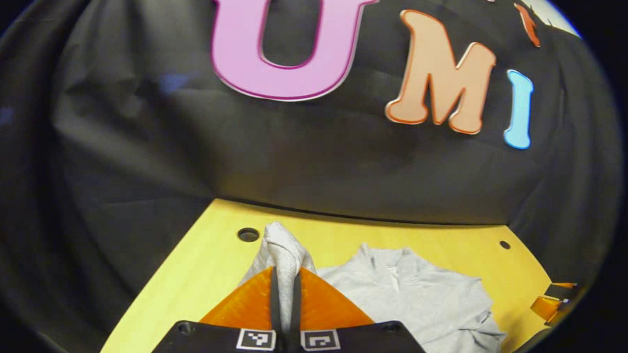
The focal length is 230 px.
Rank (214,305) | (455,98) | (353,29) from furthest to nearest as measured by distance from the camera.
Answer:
(455,98)
(353,29)
(214,305)

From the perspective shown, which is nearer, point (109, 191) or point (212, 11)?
point (212, 11)

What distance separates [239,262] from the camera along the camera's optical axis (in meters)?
0.392

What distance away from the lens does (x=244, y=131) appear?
0.452m

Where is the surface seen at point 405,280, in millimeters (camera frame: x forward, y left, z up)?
(383, -190, -237)

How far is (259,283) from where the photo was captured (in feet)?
0.356

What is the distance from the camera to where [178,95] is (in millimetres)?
383

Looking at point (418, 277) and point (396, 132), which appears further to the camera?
point (396, 132)

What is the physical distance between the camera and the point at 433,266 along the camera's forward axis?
0.422m

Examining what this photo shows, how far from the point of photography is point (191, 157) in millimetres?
470

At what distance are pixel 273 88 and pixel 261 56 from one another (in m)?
0.080

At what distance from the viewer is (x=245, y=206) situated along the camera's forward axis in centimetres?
58.2

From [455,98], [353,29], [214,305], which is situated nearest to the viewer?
[214,305]

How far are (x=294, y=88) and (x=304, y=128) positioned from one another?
0.317 ft

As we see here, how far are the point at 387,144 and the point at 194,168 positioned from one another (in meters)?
0.462

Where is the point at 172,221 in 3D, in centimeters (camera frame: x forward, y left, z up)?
(52.9, 39.1, -14.6)

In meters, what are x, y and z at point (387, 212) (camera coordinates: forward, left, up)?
(0.602, -0.209, -0.115)

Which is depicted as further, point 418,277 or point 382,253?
point 382,253

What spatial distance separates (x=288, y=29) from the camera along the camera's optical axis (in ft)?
1.151

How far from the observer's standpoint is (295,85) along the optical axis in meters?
0.409

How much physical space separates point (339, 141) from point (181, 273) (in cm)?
44.2

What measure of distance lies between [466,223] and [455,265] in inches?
10.07

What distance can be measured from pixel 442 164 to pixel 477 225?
0.382 m
